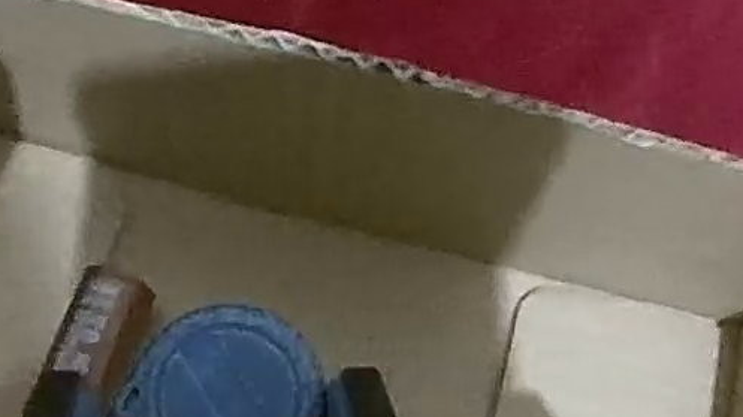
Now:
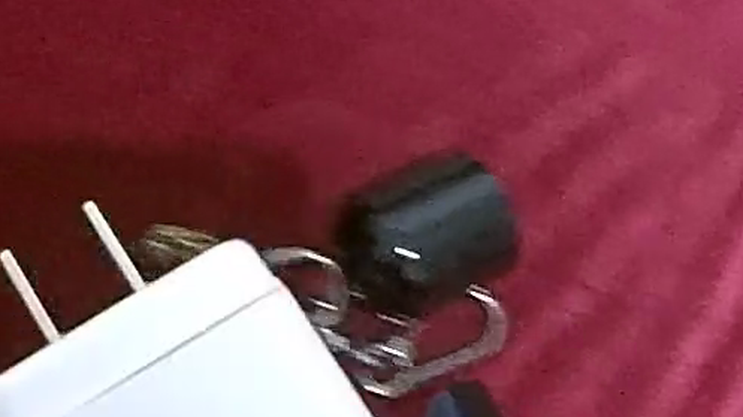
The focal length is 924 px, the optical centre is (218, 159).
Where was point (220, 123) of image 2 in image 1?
out of view
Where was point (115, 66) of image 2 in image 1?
out of view
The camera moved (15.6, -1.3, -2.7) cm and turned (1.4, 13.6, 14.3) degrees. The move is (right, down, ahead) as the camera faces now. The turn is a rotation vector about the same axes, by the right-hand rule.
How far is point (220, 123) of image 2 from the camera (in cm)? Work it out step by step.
Match in image 1: out of view, so can't triangulate
Depth ≈ 27.3 cm
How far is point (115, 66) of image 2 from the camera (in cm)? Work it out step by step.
Match in image 1: out of view, so can't triangulate
Depth ≈ 27.9 cm
